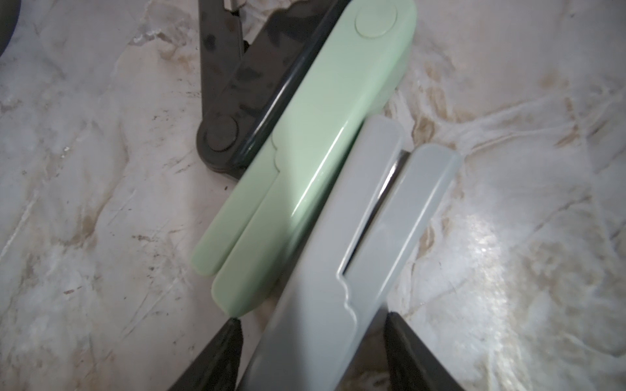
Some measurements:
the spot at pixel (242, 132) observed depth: 10.0 centimeters
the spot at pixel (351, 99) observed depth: 9.0 centimeters
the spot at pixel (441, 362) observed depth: 8.9 centimeters
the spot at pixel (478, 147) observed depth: 9.8 centimeters
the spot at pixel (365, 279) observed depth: 7.6 centimeters
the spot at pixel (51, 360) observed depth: 13.6 centimeters
